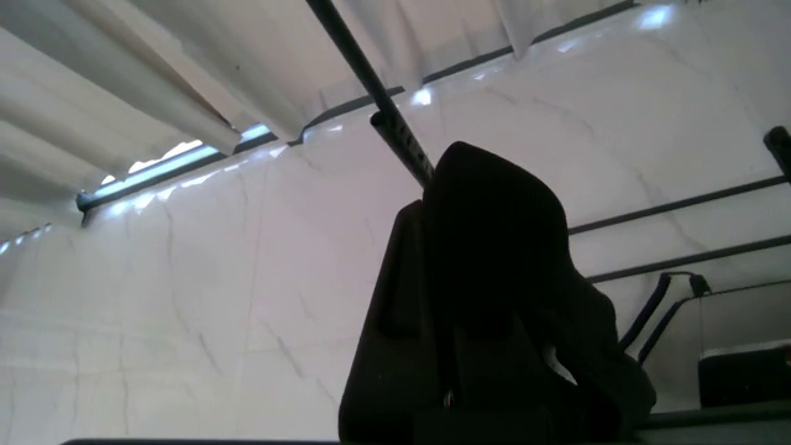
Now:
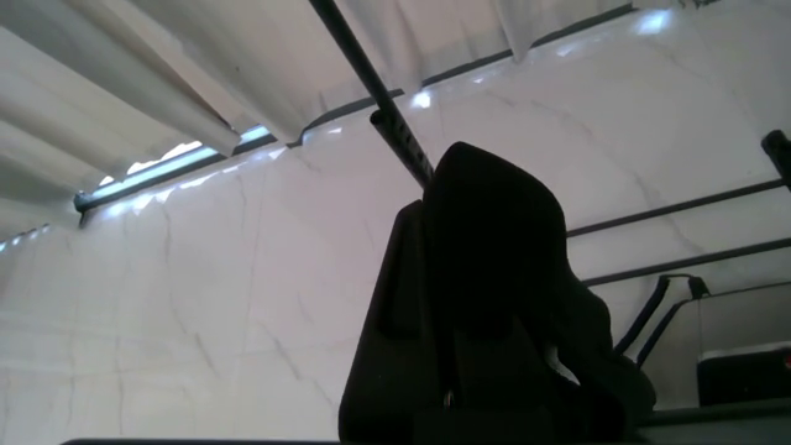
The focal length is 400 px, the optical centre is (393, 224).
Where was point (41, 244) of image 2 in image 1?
[44, 243]
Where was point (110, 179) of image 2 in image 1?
[112, 178]
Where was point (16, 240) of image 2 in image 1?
[19, 239]
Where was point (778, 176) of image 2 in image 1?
[780, 172]
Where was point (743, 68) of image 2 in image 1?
[745, 64]
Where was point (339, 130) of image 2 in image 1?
[339, 128]
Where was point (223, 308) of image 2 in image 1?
[225, 306]
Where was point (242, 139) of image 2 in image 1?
[243, 137]
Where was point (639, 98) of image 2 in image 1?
[641, 94]
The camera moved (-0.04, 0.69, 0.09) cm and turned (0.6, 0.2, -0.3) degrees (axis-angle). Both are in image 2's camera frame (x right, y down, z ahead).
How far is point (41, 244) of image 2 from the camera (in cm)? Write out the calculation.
Match in image 1: (44, 243)
Lens distortion: too large to triangulate
Depth by eye ≈ 222.8 cm
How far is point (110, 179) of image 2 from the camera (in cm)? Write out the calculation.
Match in image 1: (112, 178)
Lens distortion: small
Without the rotation = (112, 178) rotated by (-0.6, -0.2, 0.3) degrees = (110, 181)
Disparity in y = 181 − 179 = 2 px, too small to triangulate
Depth by eye ≈ 207.2 cm
